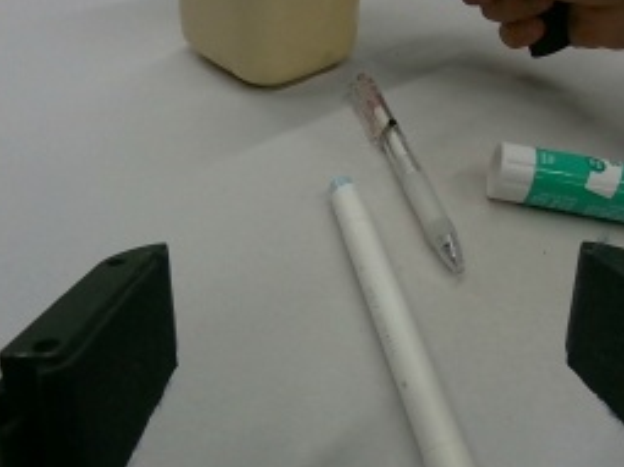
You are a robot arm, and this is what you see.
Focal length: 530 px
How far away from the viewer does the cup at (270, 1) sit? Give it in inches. The depth is 9.6 in.
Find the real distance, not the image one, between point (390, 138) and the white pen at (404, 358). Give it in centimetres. The distance is about 12.3 cm.
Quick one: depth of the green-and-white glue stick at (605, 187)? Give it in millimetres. It's roughly 213 mm from the lens.
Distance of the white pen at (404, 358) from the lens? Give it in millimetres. The white pen at (404, 358) sits about 163 mm away.
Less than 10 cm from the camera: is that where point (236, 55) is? no
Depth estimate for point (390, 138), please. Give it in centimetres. About 25.3 cm from the camera.
